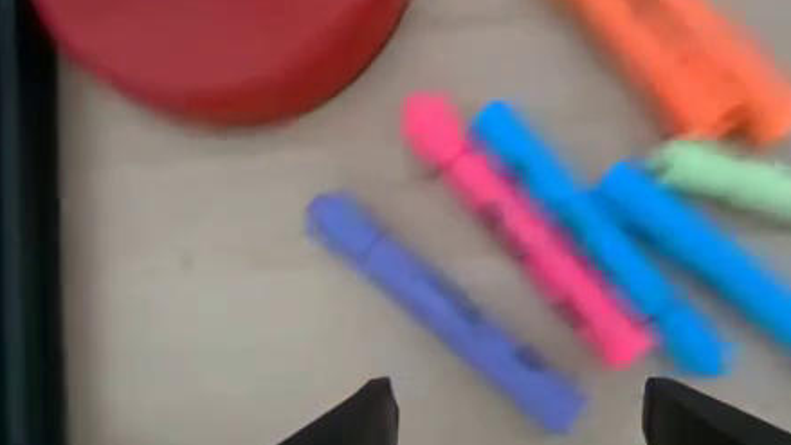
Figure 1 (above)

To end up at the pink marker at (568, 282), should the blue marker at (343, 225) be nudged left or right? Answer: right
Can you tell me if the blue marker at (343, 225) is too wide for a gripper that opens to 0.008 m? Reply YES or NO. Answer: YES
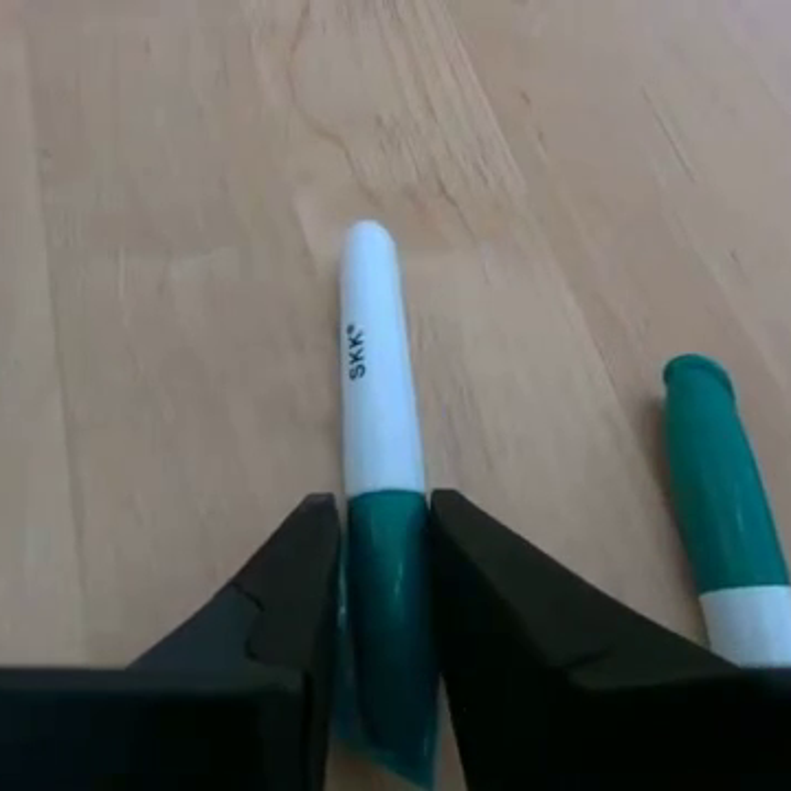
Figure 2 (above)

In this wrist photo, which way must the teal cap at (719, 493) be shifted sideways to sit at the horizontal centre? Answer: left
